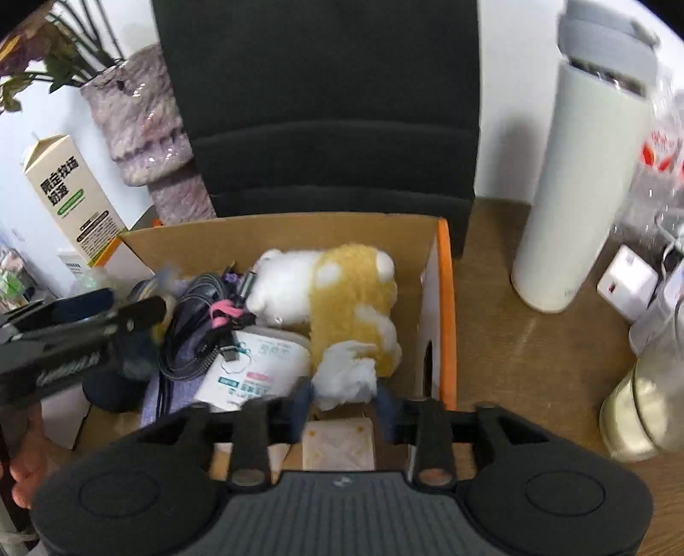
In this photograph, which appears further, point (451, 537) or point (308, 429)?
point (308, 429)

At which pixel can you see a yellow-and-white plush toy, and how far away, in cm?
(342, 294), 19.4 cm

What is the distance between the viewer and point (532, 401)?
7.33 inches

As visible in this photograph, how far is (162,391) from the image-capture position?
0.645 feet

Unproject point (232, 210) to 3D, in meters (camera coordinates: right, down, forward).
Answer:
(-0.113, -0.099, 0.295)

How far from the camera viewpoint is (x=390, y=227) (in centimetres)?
21.5

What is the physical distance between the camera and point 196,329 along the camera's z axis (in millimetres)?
226

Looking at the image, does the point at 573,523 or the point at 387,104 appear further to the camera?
the point at 387,104

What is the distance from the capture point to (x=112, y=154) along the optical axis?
9.67 inches

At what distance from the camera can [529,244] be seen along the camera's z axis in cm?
20.6

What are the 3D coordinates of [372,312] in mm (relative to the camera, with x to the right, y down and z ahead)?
(17, 2, 187)

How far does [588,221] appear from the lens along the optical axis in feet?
0.497

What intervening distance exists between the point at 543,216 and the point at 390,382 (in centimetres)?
15.6

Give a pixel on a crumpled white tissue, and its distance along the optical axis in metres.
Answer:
[347, 379], 0.133 metres

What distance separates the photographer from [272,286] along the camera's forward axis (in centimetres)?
21.5

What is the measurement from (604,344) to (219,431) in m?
0.277

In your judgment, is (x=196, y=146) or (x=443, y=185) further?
(x=196, y=146)

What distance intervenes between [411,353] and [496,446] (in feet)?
0.507

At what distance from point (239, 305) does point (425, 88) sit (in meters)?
0.194
